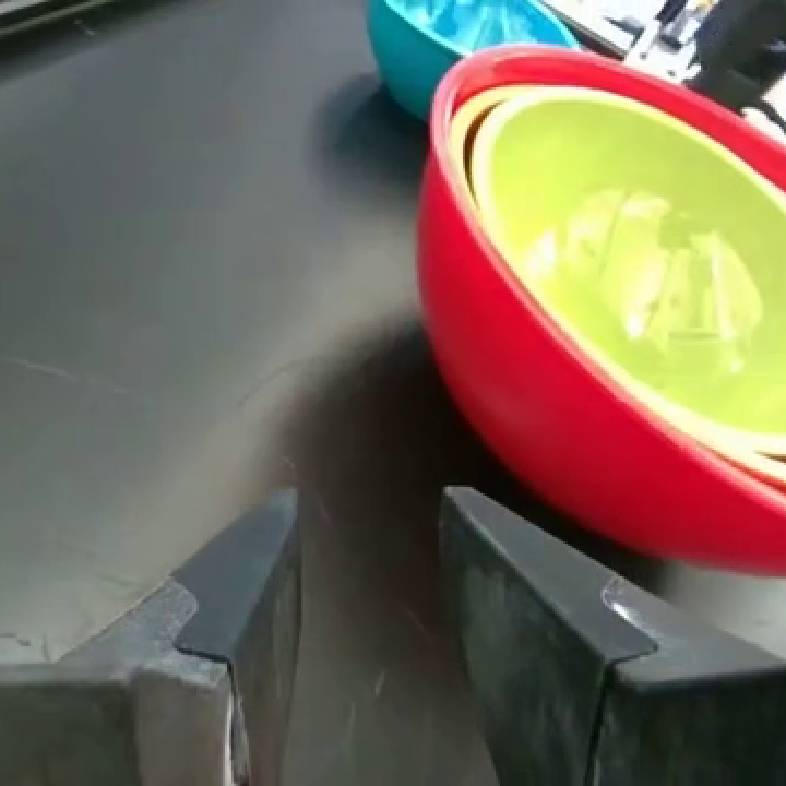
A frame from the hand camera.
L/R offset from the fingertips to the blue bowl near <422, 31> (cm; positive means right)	+5.9
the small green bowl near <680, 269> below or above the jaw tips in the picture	above
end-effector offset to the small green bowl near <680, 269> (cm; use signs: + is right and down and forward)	+16.4, -0.1, +23.4
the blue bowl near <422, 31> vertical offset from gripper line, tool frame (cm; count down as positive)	-12.0
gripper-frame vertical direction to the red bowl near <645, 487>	down
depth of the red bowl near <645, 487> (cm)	21.0
